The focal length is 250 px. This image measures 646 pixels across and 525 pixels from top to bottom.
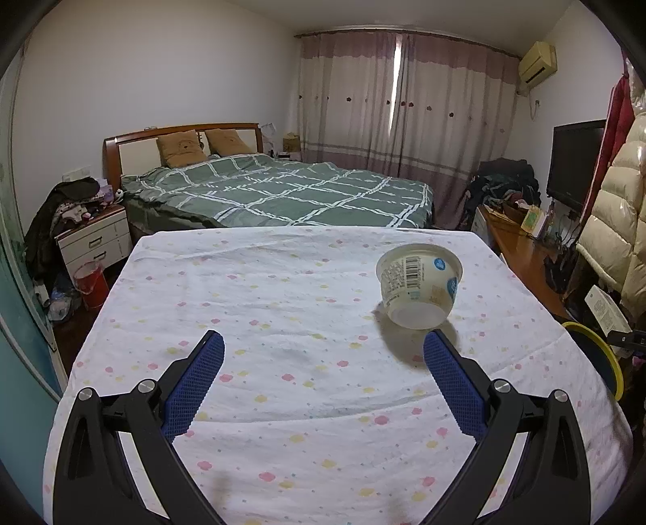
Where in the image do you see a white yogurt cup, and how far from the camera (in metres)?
[420,287], 0.206 metres

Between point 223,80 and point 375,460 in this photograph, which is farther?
point 223,80

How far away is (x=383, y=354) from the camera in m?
0.22

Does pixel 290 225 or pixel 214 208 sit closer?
pixel 290 225

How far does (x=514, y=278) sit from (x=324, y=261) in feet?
1.13

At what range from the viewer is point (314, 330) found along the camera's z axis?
23.7cm

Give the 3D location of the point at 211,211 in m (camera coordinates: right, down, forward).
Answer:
(-0.511, -0.252, 1.058)

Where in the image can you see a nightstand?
[93,242]

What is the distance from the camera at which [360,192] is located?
1.53 metres

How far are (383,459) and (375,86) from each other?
3.47 meters

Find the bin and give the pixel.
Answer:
(606, 360)

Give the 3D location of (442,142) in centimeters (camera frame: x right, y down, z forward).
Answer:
(146.6, -148.8, 247.7)

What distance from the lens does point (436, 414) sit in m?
0.16

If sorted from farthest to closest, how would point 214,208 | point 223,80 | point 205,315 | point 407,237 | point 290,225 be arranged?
point 223,80 → point 214,208 → point 290,225 → point 407,237 → point 205,315

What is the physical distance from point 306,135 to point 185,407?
3.64 m

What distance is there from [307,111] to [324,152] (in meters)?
0.69

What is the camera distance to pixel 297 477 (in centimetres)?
11.5

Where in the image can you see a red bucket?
(89, 283)

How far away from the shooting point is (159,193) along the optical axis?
4.275 ft

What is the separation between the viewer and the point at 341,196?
139.1cm

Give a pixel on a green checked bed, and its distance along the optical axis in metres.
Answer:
(283, 194), 1.377 metres

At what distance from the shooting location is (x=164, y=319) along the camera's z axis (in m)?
0.22

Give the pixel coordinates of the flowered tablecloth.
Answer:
(283,323)
